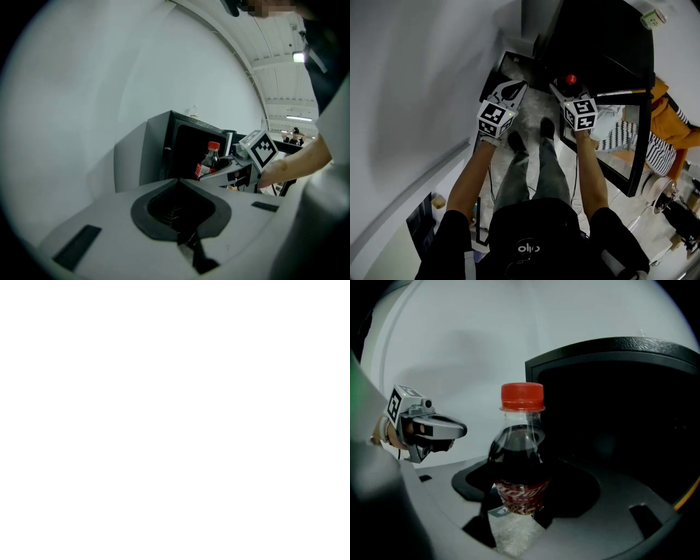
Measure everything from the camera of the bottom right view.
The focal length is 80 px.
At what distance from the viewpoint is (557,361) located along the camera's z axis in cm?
11.2

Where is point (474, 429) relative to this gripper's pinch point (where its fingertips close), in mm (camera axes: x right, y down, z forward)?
(-265, 10, 294)

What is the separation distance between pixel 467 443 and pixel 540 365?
1.585 ft

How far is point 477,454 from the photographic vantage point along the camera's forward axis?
1.388 feet

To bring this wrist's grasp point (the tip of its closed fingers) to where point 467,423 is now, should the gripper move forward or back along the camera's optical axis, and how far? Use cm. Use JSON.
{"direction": "forward", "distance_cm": 26.8}

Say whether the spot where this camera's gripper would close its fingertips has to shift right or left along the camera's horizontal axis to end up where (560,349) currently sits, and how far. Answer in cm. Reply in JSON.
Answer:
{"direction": "right", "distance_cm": 6.2}

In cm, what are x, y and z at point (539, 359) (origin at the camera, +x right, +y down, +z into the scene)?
(2.6, -10.9, 13.5)

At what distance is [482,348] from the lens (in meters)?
0.343

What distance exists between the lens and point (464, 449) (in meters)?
0.376

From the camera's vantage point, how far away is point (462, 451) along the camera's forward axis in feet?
1.210

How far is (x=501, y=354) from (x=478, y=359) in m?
0.145

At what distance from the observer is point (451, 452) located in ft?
1.078

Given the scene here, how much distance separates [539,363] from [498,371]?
1.265 ft

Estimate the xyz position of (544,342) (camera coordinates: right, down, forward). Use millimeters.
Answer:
(126, -495, 425)

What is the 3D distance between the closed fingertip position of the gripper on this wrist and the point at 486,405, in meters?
0.398

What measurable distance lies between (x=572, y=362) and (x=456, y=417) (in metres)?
0.478

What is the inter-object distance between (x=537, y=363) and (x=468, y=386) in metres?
0.377

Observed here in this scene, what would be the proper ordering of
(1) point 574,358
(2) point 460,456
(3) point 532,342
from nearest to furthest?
1. (1) point 574,358
2. (2) point 460,456
3. (3) point 532,342

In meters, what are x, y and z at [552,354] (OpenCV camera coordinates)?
(0.045, -0.106, 0.113)

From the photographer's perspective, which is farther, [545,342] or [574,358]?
[545,342]

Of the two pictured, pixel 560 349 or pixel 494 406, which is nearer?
pixel 560 349

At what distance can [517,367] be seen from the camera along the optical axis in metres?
0.499

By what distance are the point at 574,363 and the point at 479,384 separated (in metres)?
0.433

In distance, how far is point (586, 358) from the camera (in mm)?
81

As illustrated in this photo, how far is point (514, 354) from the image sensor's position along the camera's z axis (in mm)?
467

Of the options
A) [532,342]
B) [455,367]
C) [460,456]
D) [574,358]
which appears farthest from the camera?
[532,342]
